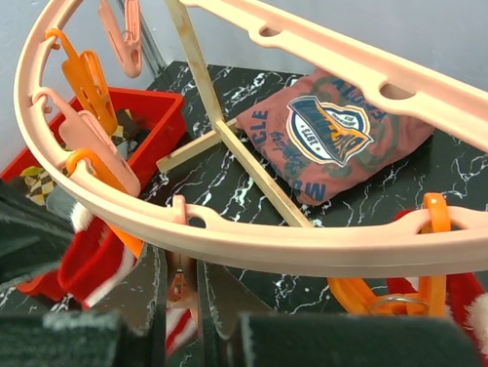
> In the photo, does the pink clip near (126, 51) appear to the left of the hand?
yes
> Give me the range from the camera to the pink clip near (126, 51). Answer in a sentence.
It's roughly 27.8 cm from the lens.
